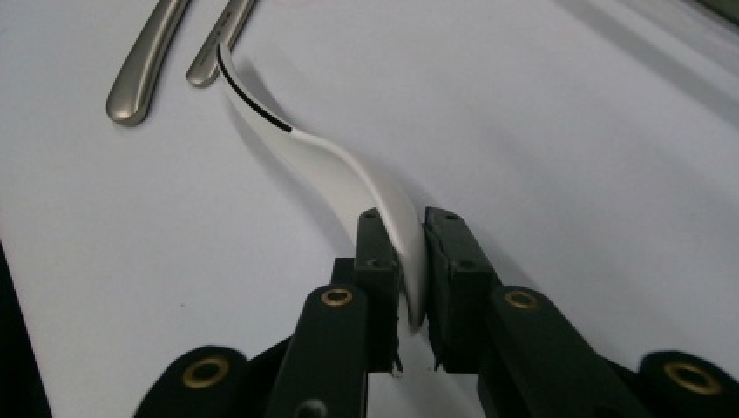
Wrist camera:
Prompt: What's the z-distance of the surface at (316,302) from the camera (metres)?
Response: 0.067 metres

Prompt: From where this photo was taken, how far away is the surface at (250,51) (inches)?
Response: 6.5 inches

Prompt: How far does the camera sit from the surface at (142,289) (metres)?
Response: 0.131 metres

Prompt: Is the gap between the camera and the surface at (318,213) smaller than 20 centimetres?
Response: Yes

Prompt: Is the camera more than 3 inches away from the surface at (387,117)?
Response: Yes

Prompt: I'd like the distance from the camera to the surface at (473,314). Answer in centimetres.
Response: 7.1 centimetres

